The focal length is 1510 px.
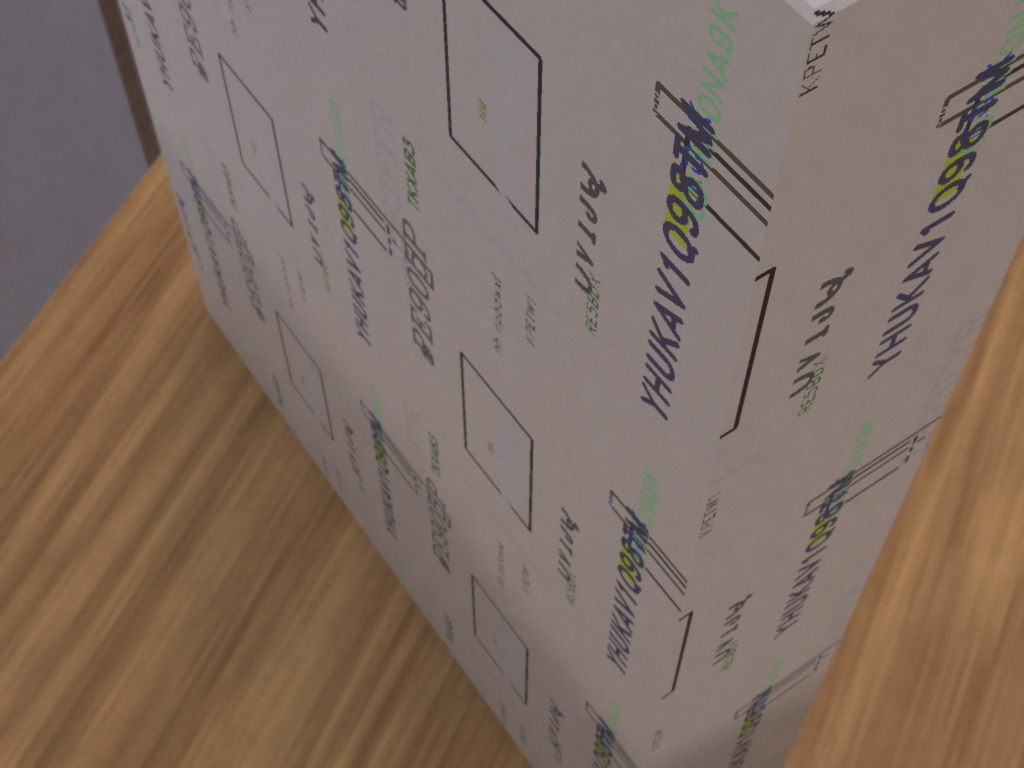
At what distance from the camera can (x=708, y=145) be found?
6.03 inches

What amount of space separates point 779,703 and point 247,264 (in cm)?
16.4

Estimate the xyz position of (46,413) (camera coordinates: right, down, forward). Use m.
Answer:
(-0.133, 0.008, 0.433)

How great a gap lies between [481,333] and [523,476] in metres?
0.031

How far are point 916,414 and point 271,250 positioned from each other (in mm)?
166

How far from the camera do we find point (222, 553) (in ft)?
1.340

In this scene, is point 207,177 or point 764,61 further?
point 207,177

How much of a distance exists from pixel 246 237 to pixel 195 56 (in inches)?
2.15

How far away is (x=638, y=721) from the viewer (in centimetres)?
27.6

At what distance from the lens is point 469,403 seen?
10.57 inches

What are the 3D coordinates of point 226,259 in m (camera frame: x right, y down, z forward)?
(-0.074, -0.032, 0.389)

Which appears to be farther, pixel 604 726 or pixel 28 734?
pixel 28 734

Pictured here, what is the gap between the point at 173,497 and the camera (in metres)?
0.418

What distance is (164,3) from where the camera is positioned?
0.314 m

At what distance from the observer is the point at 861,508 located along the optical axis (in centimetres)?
24.6

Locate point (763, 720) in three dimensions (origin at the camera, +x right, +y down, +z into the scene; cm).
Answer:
(5.3, 7.1, 32.0)

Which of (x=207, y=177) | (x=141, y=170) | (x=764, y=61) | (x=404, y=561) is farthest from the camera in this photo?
(x=141, y=170)

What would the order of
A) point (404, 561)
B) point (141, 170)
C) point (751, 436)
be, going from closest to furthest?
point (751, 436) → point (404, 561) → point (141, 170)

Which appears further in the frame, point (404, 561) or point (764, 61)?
point (404, 561)

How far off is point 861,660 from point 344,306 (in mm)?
173

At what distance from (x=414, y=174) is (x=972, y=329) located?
0.086 metres

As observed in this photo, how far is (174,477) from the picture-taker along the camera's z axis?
0.421 m

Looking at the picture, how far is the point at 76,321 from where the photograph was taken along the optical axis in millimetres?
451
